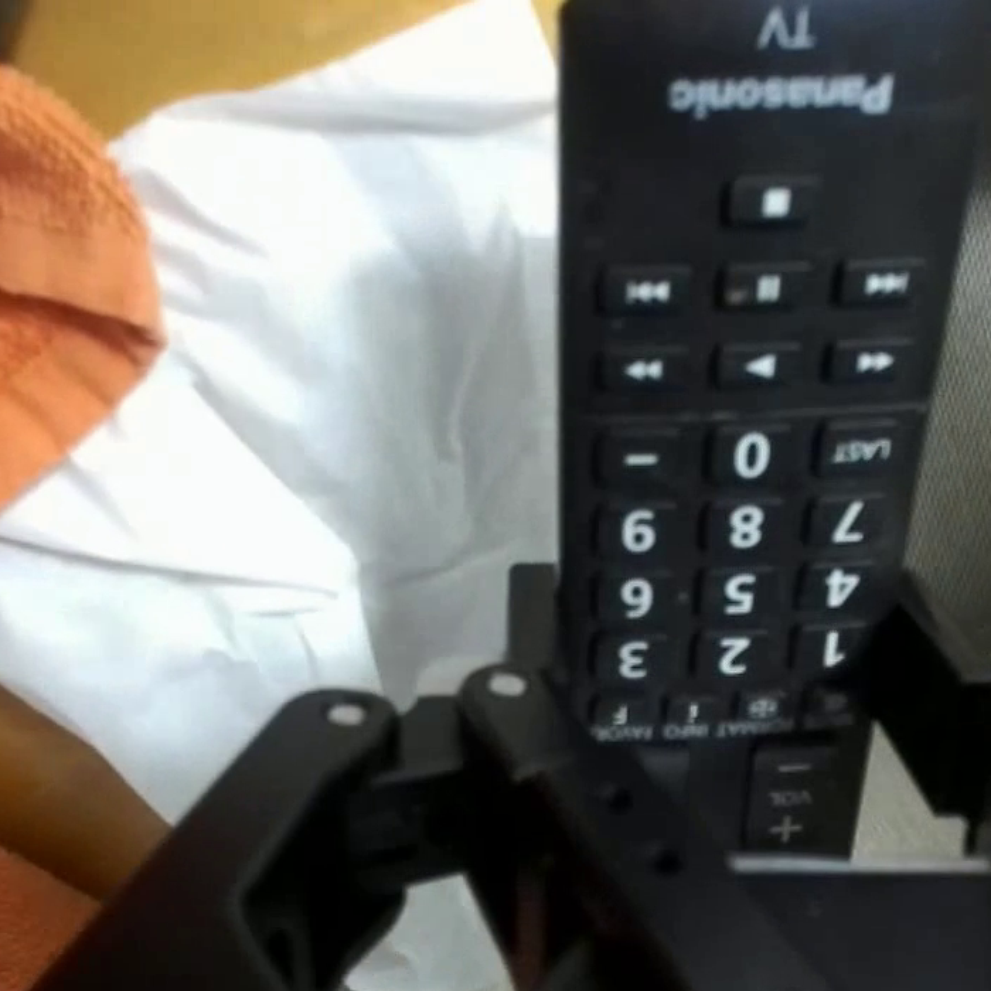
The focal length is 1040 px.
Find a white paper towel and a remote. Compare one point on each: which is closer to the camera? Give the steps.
White paper towel: pixel (310, 490), depth ≈ 19.6 cm
Remote: pixel (769, 118), depth ≈ 11.7 cm
Compare the depths: 11.7 < 19.6
Closer: remote
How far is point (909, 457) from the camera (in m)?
0.137
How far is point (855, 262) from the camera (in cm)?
12.5
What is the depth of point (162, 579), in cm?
18.5
